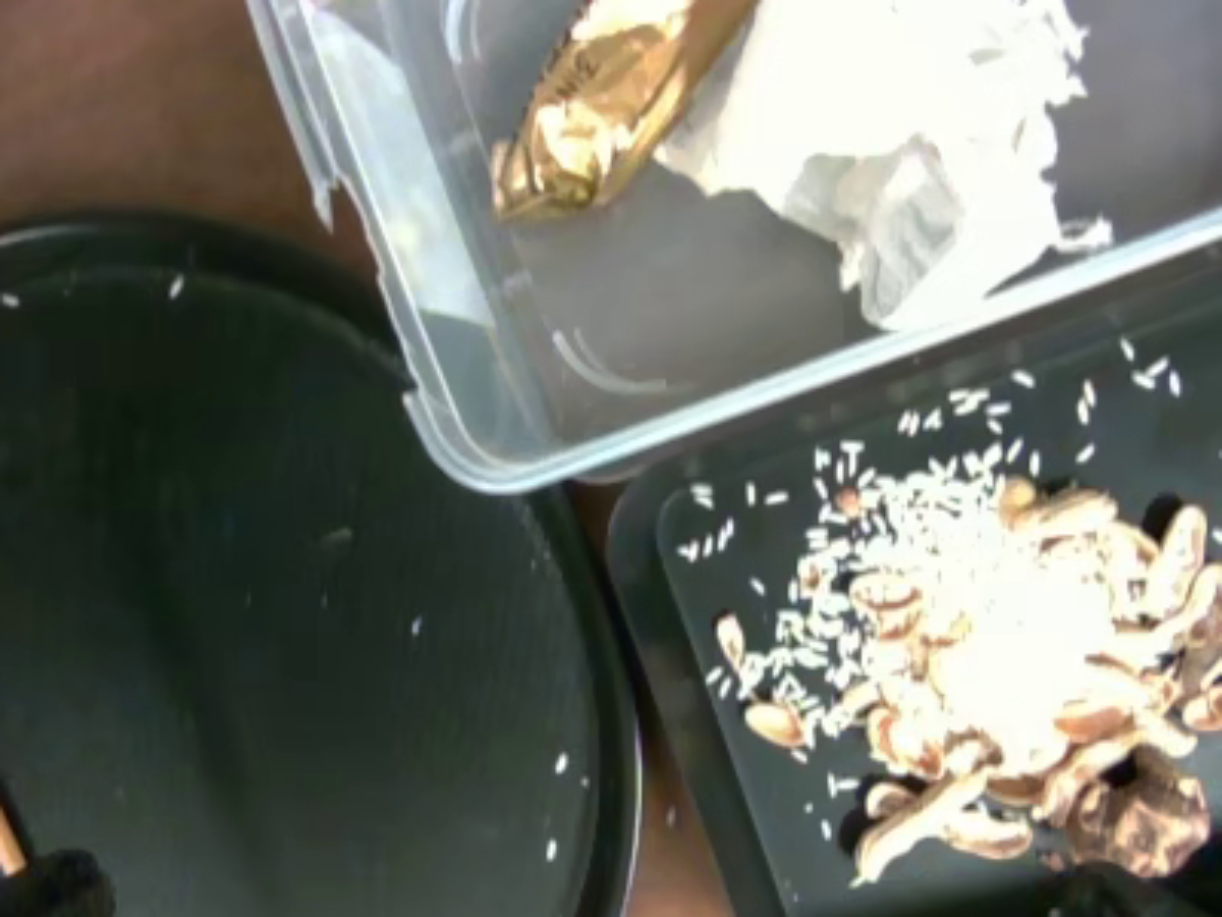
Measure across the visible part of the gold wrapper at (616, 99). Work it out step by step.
Physical size ≈ 3.8 cm
Edges: (553, 57), (665, 132)
Size in the image = √((665 − 553)² + (132 − 57)²) = 135 px
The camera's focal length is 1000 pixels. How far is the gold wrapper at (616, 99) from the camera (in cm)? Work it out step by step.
Depth = focal length × physical size ÷ size in the image = 1000 × 3.8 ÷ 135 = 28.1 cm
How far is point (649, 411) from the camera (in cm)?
30.9
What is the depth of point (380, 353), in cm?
32.7
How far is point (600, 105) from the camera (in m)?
0.284
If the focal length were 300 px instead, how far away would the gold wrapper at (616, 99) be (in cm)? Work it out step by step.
Depth = focal length × physical size ÷ size in the image = 300 × 3.8 ÷ 135 = 8.4 cm
